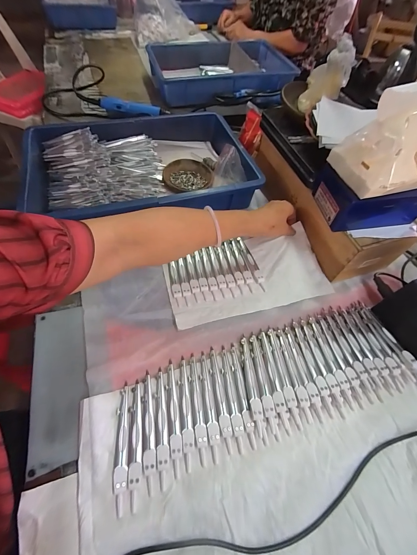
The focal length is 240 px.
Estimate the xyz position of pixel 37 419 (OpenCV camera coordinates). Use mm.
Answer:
(-211, 176, 302)

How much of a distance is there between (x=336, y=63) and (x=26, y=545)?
0.75 m

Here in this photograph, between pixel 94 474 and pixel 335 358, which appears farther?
pixel 335 358

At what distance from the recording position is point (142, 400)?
1.046ft

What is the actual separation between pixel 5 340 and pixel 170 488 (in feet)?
2.52

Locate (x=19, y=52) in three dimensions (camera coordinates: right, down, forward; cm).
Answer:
(-102.5, -122.3, 132.5)

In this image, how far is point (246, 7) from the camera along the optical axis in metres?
1.21

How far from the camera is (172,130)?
603 mm

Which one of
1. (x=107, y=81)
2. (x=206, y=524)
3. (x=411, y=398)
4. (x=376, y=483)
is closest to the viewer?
(x=206, y=524)

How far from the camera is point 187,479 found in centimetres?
28.0

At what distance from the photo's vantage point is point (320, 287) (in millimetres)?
429

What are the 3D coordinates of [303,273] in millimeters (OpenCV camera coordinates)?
(173, -8, 446)

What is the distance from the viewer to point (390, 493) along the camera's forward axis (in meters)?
0.28

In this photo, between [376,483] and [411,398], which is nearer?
[376,483]

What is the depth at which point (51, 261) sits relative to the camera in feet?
0.73

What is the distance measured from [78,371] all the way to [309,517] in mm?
334

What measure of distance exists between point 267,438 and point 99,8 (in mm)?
1723

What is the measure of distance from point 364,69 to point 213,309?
167.3cm

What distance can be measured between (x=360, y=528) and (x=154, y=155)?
0.71 meters

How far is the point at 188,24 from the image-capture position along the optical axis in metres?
1.14

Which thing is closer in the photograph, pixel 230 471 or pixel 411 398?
pixel 230 471

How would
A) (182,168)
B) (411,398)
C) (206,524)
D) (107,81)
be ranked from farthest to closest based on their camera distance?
(107,81)
(182,168)
(411,398)
(206,524)

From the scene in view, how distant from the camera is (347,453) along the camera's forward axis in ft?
1.00
